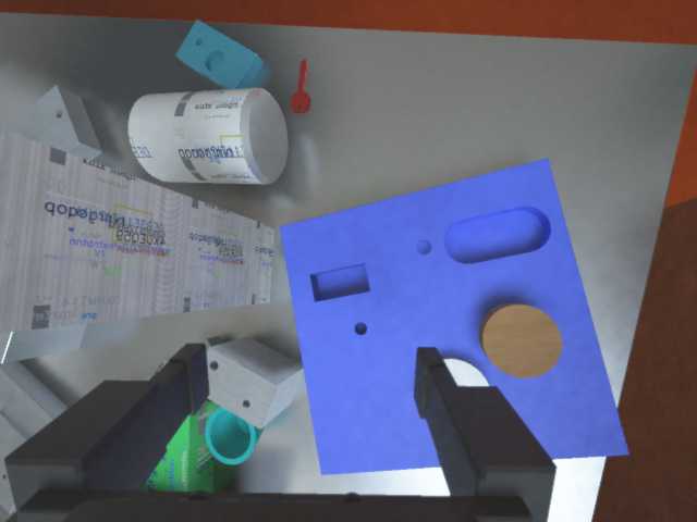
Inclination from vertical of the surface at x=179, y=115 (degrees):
86
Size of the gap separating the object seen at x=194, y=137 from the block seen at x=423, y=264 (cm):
3.9
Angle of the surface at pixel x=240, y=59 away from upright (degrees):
90
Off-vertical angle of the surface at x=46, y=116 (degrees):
90
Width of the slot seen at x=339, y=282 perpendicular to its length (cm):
2.2
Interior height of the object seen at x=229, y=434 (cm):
2.9
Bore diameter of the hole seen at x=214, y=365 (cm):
0.7
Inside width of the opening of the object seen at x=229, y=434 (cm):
3.7
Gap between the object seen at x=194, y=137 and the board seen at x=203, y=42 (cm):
2.5
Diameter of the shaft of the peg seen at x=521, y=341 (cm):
4.5
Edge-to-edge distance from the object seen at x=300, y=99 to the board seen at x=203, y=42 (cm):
4.1
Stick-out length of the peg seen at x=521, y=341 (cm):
1.9
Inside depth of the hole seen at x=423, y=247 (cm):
0.5
